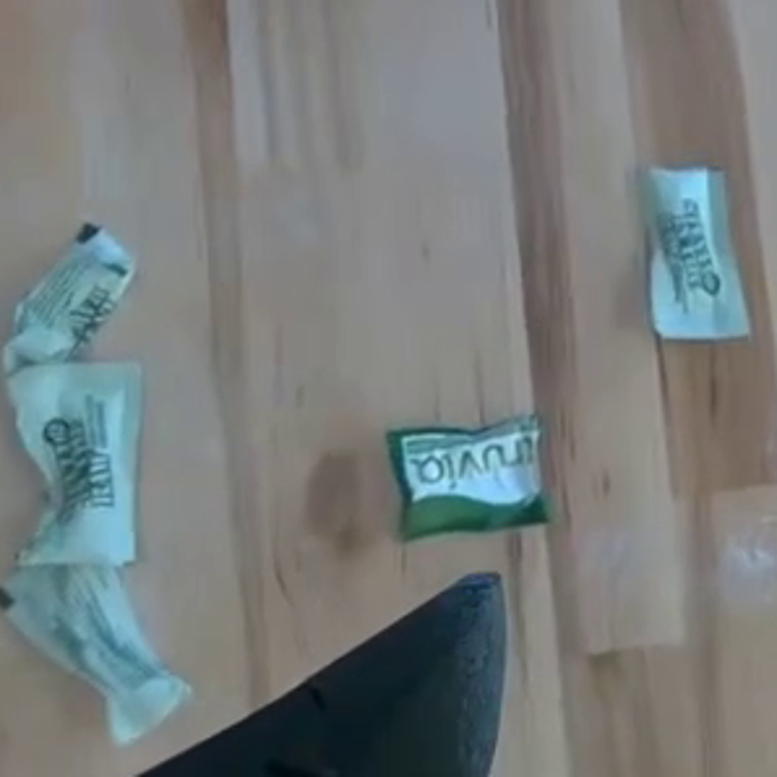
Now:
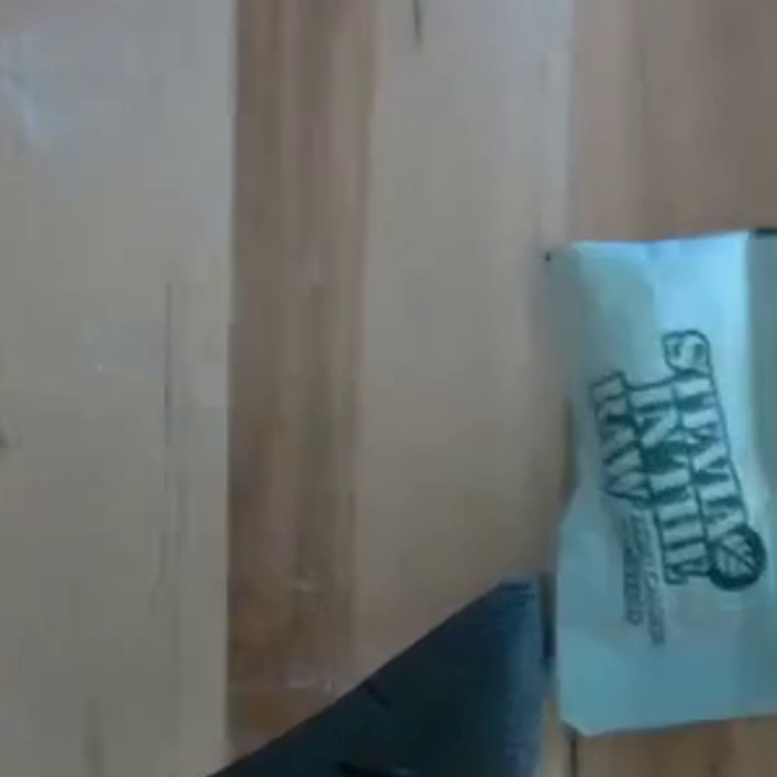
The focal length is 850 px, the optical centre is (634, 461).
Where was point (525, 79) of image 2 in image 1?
[620, 114]
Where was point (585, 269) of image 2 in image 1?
[650, 179]
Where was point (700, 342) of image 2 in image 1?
[693, 202]
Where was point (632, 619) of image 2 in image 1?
[681, 298]
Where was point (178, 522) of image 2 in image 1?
[512, 275]
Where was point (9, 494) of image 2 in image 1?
[446, 267]
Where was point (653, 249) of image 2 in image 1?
[673, 173]
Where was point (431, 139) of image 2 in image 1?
[589, 135]
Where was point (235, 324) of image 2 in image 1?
[526, 202]
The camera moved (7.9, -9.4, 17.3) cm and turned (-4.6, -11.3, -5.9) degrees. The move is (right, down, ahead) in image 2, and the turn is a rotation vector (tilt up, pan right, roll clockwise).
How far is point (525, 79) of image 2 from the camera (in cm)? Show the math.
Same point in image 1: (620, 114)
Lens distortion: small
With the camera's turn undone = (620, 114) rotated by (4.6, 11.3, 5.9) degrees = (834, 32)
Disparity in x = 834 − 525 = 309 px
Pixels from centre = 834 − 634 = 200 px
Depth = (focal length × move right − pixels from centre × move ahead) ÷ disparity = (850 × 7.9 − 200 × 17.3) ÷ 309 = (6715 − 3460) ÷ 309 = 3255 ÷ 309 = 10.5 cm
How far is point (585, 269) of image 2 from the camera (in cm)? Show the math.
Same point in image 1: (650, 179)
Lens distortion: small
With the camera's turn undone = (650, 179) rotated by (4.6, 11.3, 5.9) degrees = (858, 104)
Disparity in x = 858 − 585 = 273 px
Pixels from centre = 858 − 634 = 224 px
Depth = (focal length × move right − pixels from centre × move ahead) ÷ disparity = (850 × 7.9 − 224 × 17.3) ÷ 273 = (6715 − 3875.2) ÷ 273 = 2839.8 ÷ 273 = 10.4 cm
